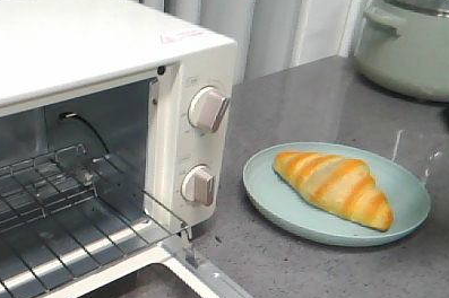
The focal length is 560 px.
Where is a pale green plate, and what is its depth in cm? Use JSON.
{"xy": [275, 199], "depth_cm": 62.7}
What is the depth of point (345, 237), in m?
0.542
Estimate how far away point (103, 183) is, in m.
0.560
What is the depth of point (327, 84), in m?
0.916
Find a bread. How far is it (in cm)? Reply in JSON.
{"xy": [338, 184], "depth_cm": 59.3}
